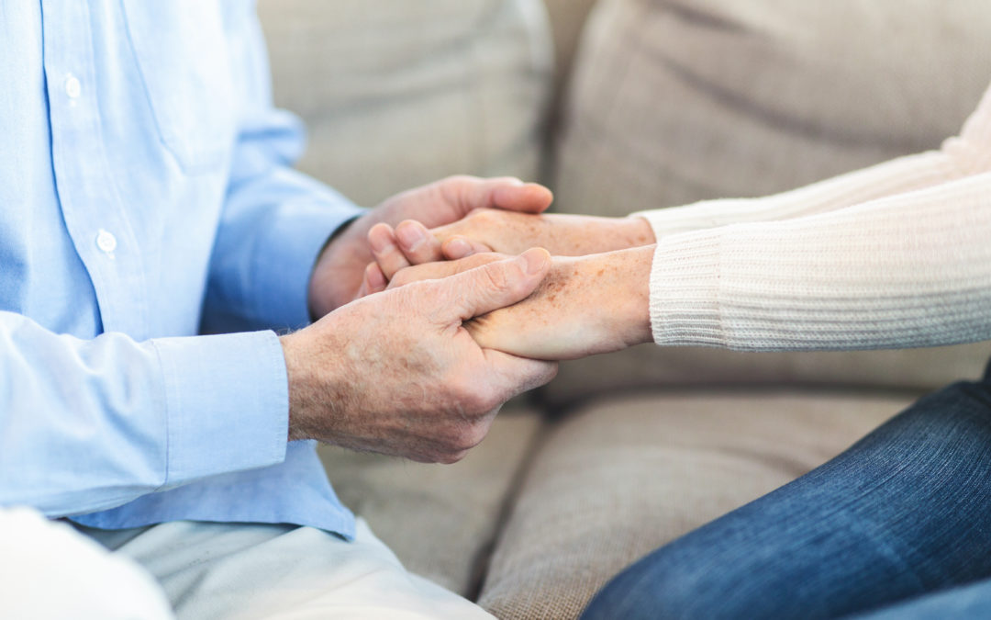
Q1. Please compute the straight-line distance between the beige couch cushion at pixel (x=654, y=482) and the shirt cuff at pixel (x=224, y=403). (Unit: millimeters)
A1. 405 mm

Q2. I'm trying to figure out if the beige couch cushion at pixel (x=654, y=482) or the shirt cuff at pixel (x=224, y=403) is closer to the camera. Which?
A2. The shirt cuff

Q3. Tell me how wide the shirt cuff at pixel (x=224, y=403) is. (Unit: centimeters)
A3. 9.7 cm

